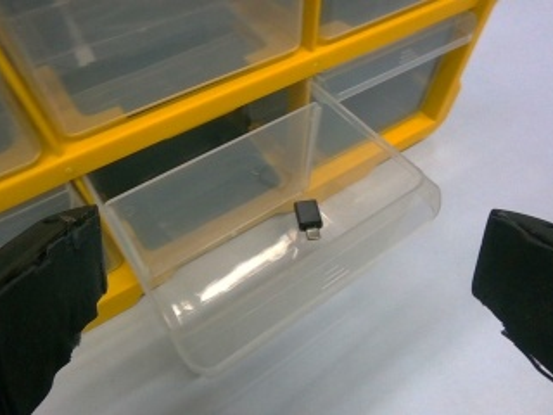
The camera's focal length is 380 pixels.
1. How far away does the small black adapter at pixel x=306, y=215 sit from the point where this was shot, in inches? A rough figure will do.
9
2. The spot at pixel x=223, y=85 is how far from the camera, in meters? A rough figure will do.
0.17
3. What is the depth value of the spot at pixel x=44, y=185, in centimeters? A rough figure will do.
14
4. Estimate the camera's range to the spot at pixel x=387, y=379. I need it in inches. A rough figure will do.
8
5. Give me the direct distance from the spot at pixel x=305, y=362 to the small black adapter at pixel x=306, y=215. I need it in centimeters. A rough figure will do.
8
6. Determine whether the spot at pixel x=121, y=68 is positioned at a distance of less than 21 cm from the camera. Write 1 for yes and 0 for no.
1
